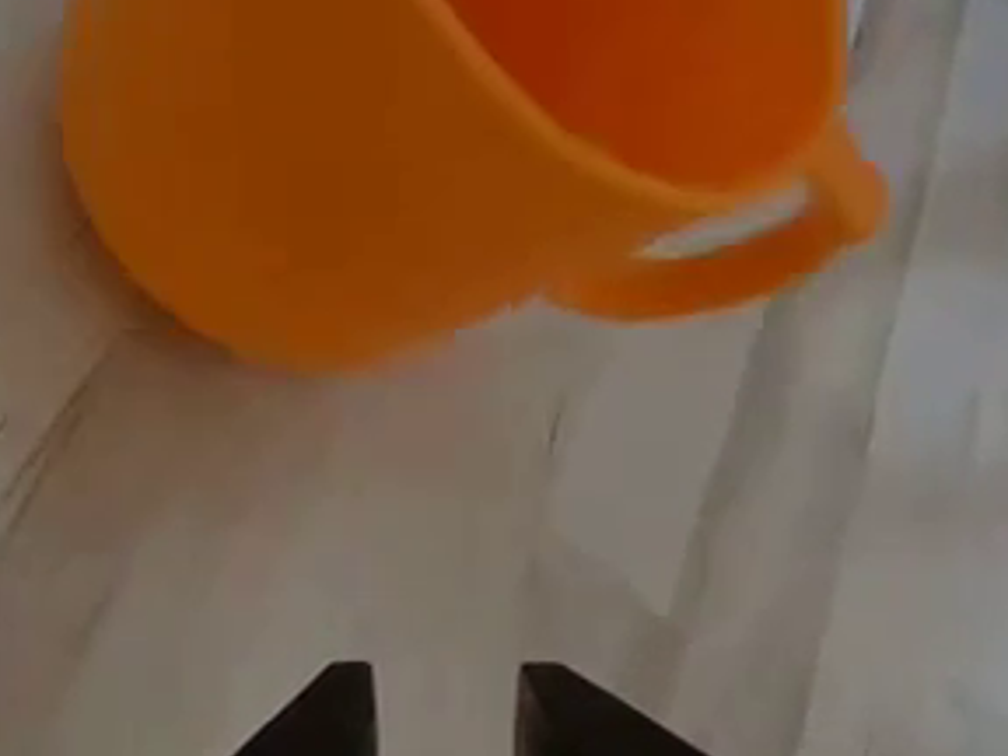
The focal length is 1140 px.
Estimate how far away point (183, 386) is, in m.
0.192
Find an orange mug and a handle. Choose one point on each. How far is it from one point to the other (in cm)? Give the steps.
Orange mug: at (432, 85), depth ≈ 12.1 cm
Handle: at (659, 288), depth ≈ 18.7 cm
Difference across the image ≈ 4.3 cm
Depth difference = 18.7 - 12.1 = 6.6 cm
Distance = sqrt(difference across the image^2 + depth difference^2) = sqrt(4.3^2 + 6.6^2) = 7.9 cm
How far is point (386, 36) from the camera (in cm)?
12.0
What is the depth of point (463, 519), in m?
0.221
